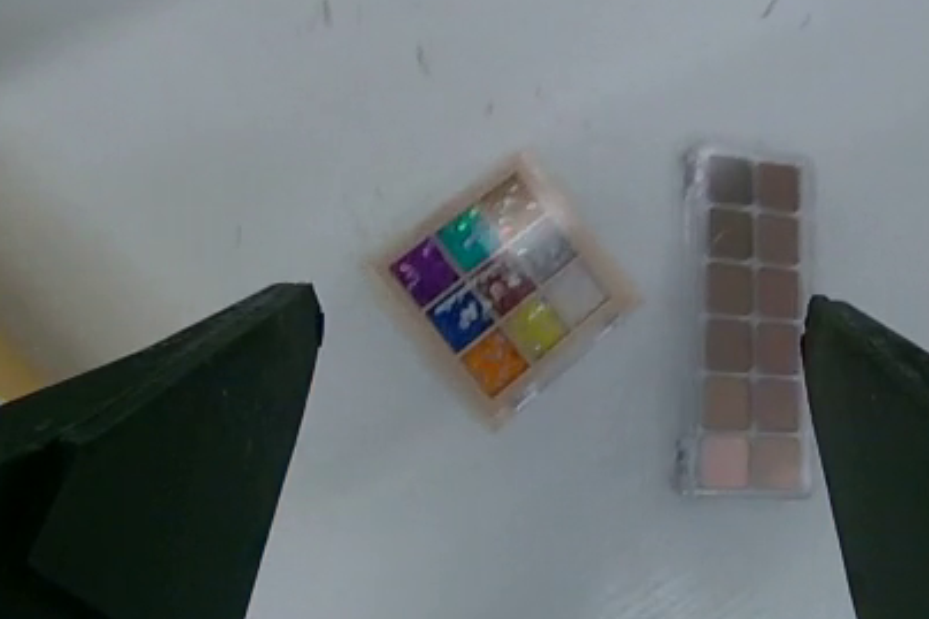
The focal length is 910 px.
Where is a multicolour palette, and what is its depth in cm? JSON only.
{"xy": [507, 288], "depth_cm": 31.5}
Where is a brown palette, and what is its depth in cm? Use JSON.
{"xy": [746, 445], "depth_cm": 33.1}
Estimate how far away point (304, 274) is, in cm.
29.6
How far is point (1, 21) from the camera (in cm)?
28.0
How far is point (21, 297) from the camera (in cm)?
26.8
